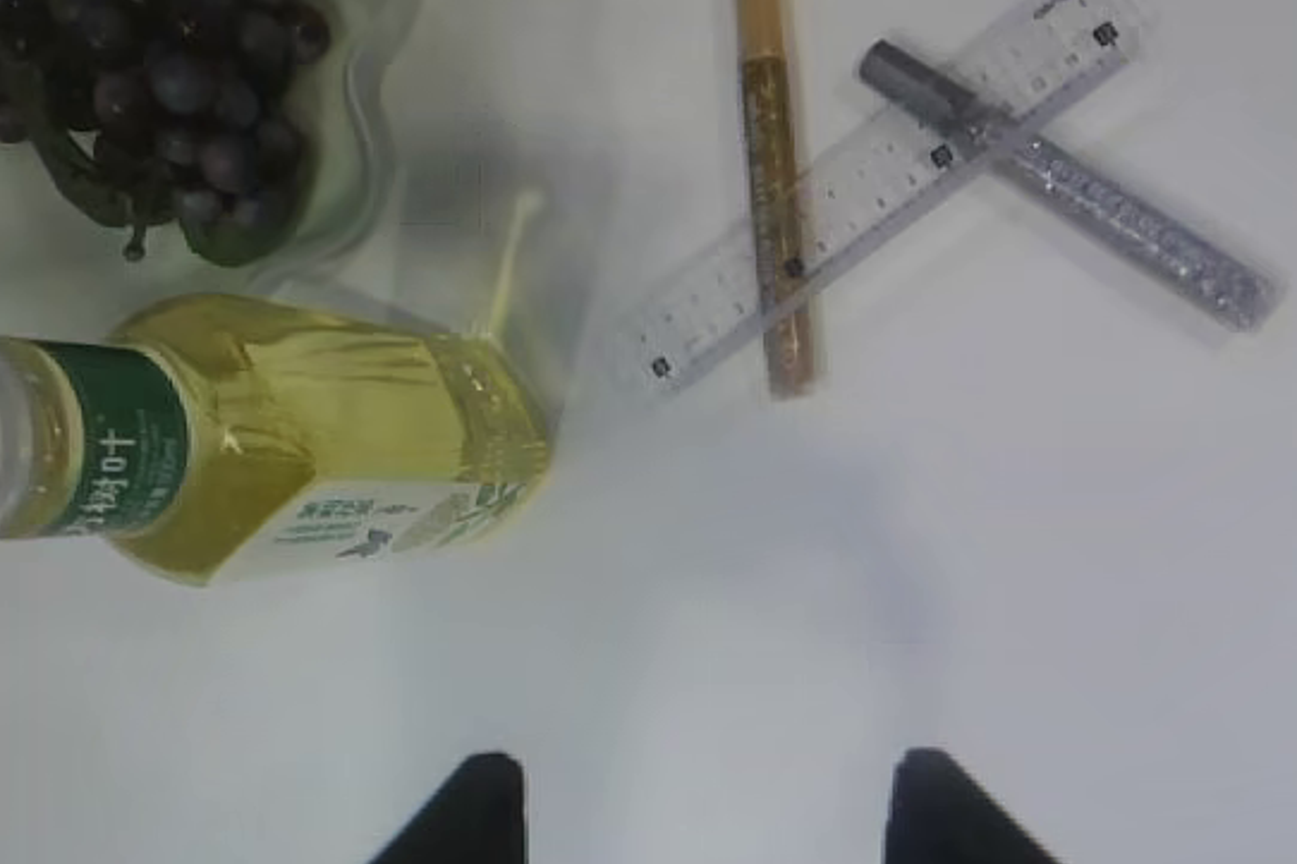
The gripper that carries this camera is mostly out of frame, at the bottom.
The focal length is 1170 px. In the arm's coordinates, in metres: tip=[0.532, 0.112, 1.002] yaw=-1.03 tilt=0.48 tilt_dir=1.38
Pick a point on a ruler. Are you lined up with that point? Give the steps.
Ruler: pixel (1070, 37)
Going straight down, the gripper lands at: (993, 597)
Gap right in the picture ≈ 0.017 m
Gap up in the picture ≈ 0.151 m
Picture right, in the arm's axes = (cos(yaw), sin(yaw)) = (cos(-1.03), sin(-1.03)) = (0.515, -0.857)
Picture up, in the arm's axes = (-sin(yaw), cos(yaw)) = (0.857, 0.515)
Move = gap right * picture right + gap up * picture up = 0.017 * (0.515, -0.857) + 0.151 * (0.857, 0.515) = (0.138, 0.063) m
Goal = tip + move = (0.532, 0.112) + (0.138, 0.063) = (0.670, 0.175) m
Length of the move = sqrt(0.138^2 + 0.063^2) = 0.152 m
Lined up (within 0.02 m)? 0.152 >= 0.02, so no
